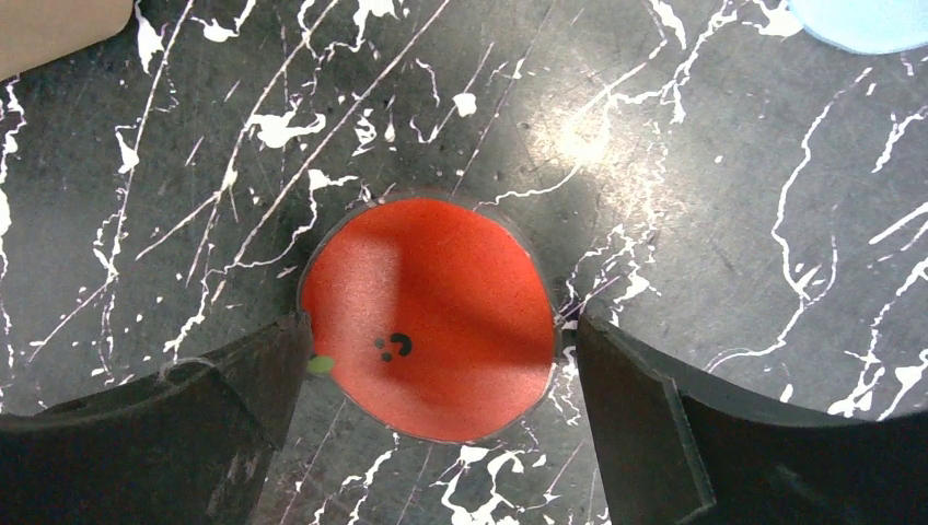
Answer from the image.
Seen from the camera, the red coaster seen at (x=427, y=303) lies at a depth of 5.9in.
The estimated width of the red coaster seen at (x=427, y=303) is 3.0in.
